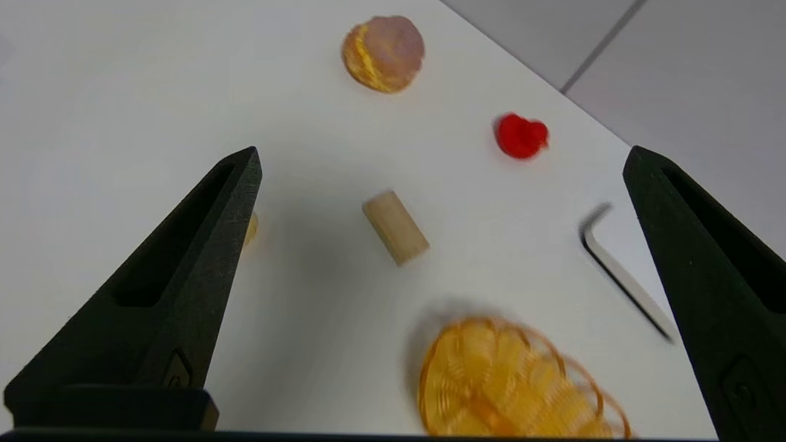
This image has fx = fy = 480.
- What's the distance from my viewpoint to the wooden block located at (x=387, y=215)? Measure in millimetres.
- ~413 millimetres
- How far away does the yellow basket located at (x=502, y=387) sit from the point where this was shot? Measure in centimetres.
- ~35 centimetres
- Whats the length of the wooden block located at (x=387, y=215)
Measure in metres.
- ~0.06 metres
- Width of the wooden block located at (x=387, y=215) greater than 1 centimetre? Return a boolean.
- True
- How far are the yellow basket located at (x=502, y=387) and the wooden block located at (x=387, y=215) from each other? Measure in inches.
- ~6 inches
